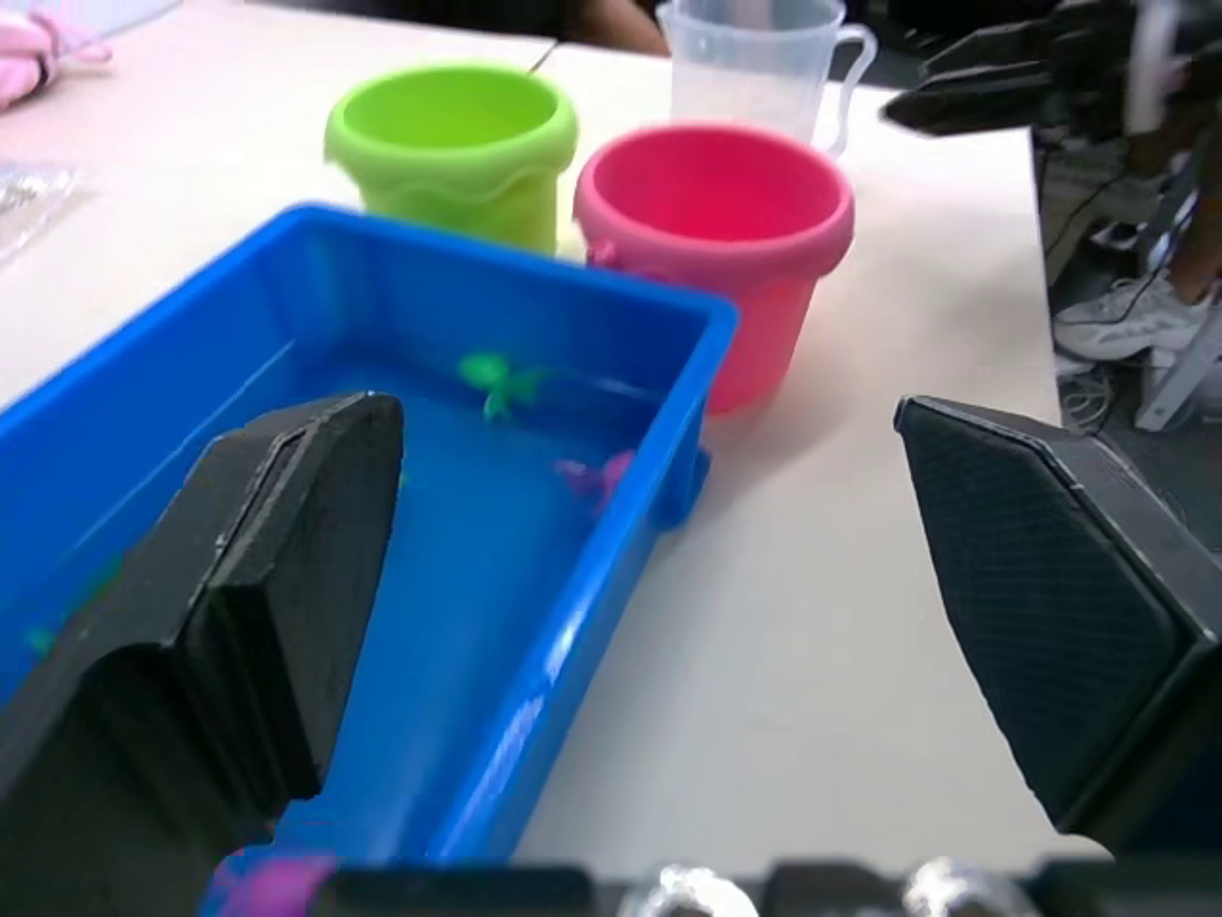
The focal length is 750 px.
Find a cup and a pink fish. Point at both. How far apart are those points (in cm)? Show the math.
Cup: at (455, 167), depth ≈ 30.9 cm
Pink fish: at (587, 482), depth ≈ 29.3 cm
Offset across the image ≈ 14.1 cm
Depth offset = 30.9 - 29.3 = 1.6 cm
Distance = √(offset across the image² + depth offset²) = √(14.1² + 1.6²) = 14.2 cm
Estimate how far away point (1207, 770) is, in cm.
5.6
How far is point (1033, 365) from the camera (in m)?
0.37
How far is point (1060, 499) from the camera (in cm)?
6.7
